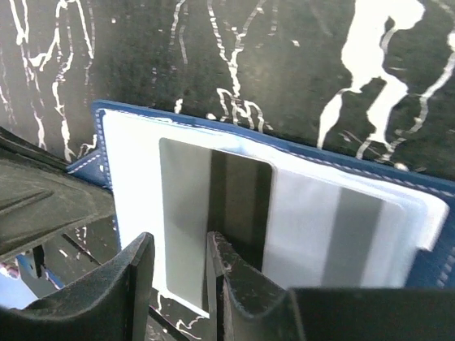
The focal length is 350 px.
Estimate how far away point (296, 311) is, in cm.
3.8
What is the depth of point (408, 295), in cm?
3.4
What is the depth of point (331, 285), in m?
0.133
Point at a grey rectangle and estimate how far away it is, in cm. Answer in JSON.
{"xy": [357, 213], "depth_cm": 11.6}
